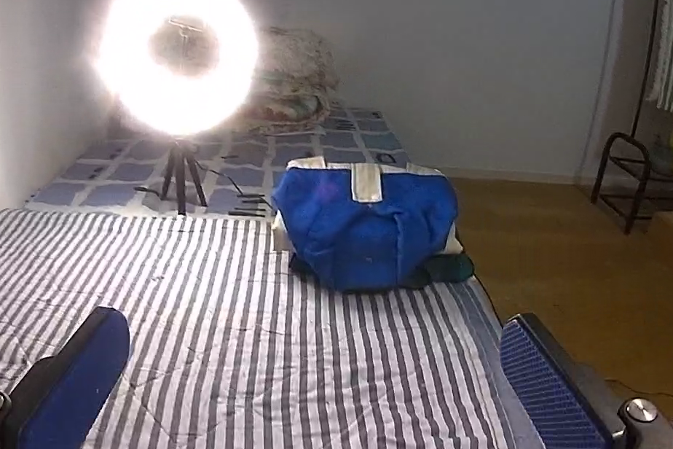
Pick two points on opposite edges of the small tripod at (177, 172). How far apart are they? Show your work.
True size ≈ 14.9 cm
Opposite edges: (171, 145), (186, 211)
Apparent size = √((186 - 171)² + (211 - 145)²) = 68 px
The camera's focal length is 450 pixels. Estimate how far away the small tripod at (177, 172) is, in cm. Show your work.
Distance from the camera = focal length · true size / apparent size = 450 · 14.9 / 68 = 98.6 cm
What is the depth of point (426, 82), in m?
2.11
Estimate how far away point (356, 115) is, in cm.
194.4
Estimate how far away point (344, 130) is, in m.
1.70
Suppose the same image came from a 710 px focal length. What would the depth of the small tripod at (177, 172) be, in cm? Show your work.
Distance from the camera = focal length · true size / apparent size = 710 · 14.9 / 68 = 155.6 cm
